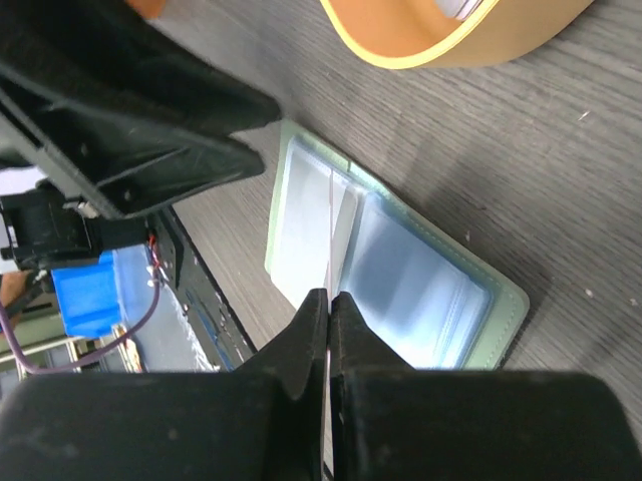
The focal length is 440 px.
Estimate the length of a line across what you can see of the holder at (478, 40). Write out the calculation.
True size ~ 5.8 cm
Edge pixels: (338, 35), (556, 35)
Size in the image = 556 - 338 = 218 px
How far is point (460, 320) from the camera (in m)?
0.160
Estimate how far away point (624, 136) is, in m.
0.111
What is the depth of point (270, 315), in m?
0.317
